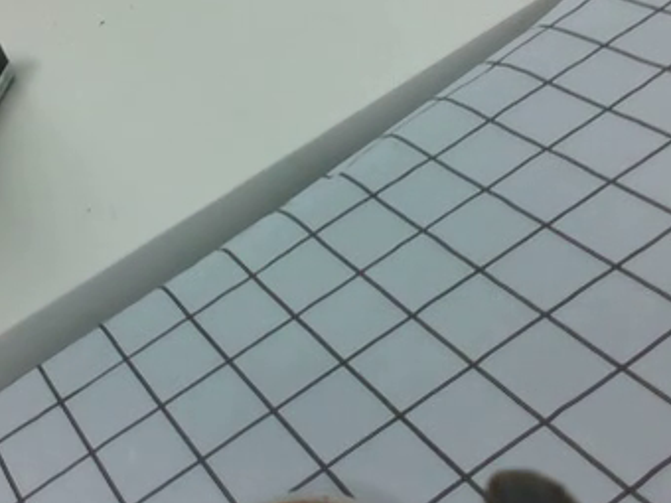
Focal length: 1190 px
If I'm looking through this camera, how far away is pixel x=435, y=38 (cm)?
77.2
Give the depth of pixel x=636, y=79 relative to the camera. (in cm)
64.7
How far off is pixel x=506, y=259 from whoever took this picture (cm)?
57.0
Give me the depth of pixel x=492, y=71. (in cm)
70.1
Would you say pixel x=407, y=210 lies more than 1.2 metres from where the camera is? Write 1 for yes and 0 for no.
0
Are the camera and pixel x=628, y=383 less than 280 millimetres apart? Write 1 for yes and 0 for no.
0
